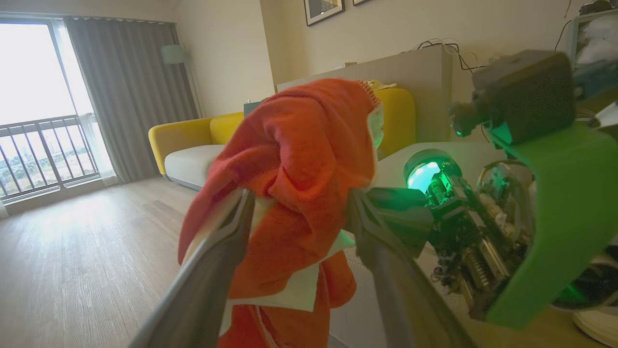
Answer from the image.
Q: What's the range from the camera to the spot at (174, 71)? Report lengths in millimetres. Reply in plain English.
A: The spot at (174, 71) appears at a camera distance of 3288 mm.
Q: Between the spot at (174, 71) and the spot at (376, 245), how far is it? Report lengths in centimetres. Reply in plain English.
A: Going straight from the spot at (376, 245) to the spot at (174, 71) covers 398 cm.
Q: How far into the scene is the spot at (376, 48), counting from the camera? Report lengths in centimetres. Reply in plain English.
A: The camera is separated from the spot at (376, 48) by 187 cm.
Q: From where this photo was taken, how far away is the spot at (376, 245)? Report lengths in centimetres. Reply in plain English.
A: The estimated depth of the spot at (376, 245) from the camera is 8 cm.
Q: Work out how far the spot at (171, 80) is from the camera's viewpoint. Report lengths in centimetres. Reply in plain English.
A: The spot at (171, 80) sits 328 cm from the camera.
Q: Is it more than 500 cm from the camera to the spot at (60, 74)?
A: No
